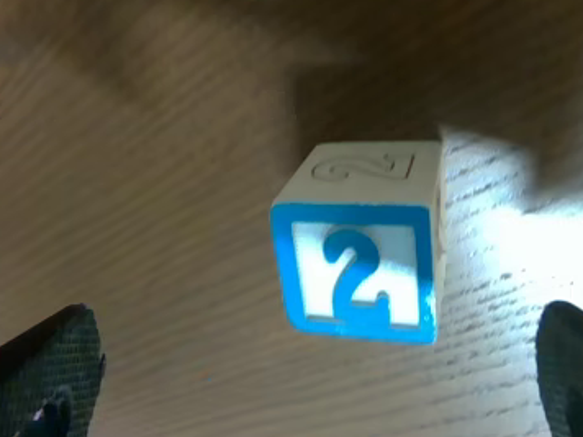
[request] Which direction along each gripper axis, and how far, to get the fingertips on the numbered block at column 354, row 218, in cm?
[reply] 0.8 cm right, 2.2 cm up, 0.7 cm forward
